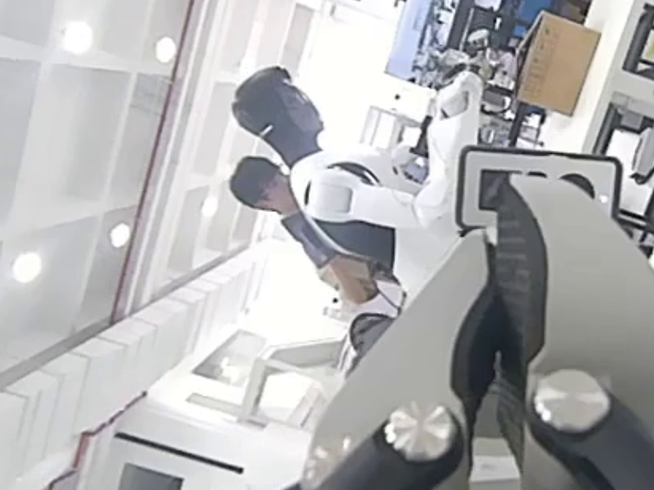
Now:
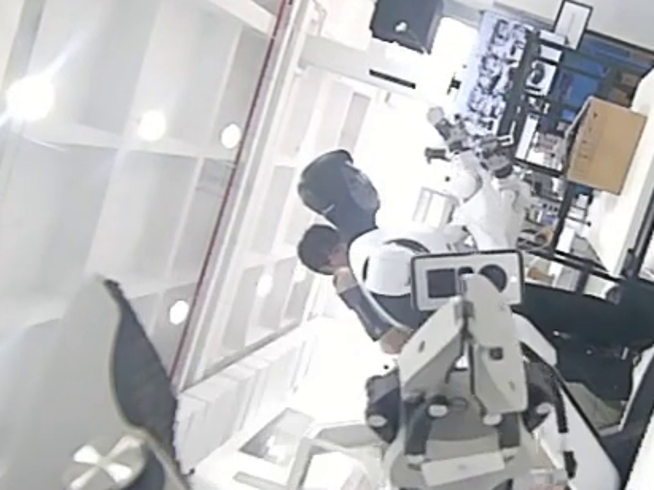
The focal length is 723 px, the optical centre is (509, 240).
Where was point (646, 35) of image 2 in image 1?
out of view
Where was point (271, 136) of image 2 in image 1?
[209, 49]
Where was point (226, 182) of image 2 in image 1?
[163, 98]
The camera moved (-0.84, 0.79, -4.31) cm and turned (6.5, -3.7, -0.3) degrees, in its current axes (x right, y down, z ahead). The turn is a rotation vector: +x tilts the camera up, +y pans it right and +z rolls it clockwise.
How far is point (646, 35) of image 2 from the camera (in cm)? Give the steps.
Match in image 1: out of view, so can't triangulate
Depth: about 498.3 cm
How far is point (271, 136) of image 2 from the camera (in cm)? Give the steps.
Match in image 1: (209, 49)
Lens distortion: small
Without the rotation = (209, 49) rotated by (-6.5, 3.7, 0.3) degrees = (269, 137)
Parallax in x = 269 - 271 = -2 px, too small to triangulate
Depth: about 624.1 cm
